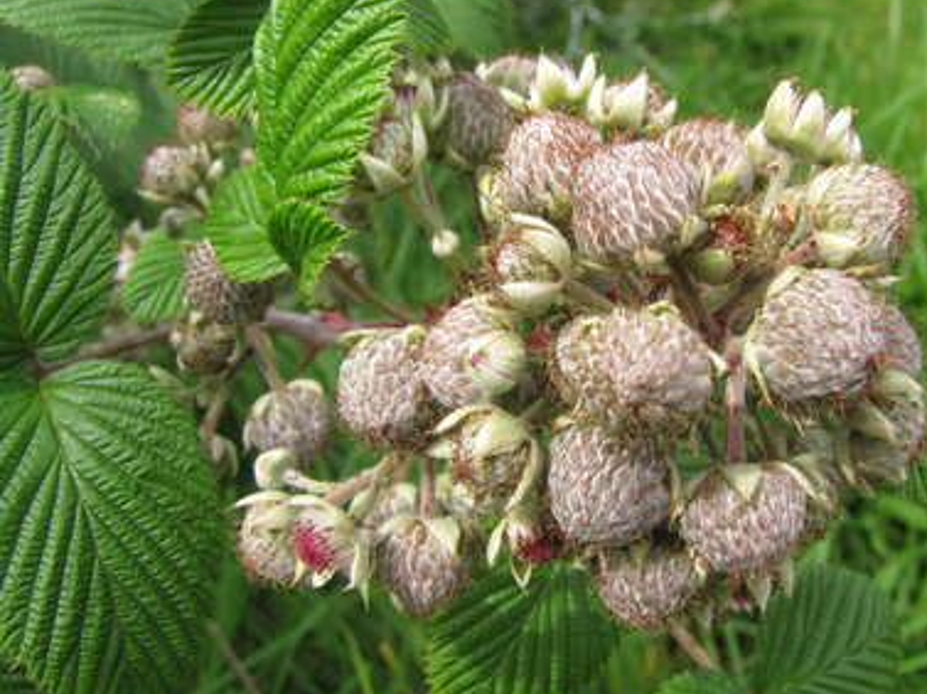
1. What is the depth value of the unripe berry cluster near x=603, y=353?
Somewhere near 126 mm.
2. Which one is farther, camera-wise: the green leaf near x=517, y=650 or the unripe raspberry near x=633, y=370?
My answer is the green leaf.
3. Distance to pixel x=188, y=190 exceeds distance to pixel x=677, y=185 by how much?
My estimate is 44 mm.
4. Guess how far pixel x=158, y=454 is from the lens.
Close to 140 mm.
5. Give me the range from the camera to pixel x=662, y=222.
About 129 mm from the camera.
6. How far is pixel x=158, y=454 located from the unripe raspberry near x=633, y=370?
My estimate is 44 mm.
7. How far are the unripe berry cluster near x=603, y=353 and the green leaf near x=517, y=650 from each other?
Around 45 mm.
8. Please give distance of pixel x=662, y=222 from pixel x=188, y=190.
About 68 mm, straight-line.
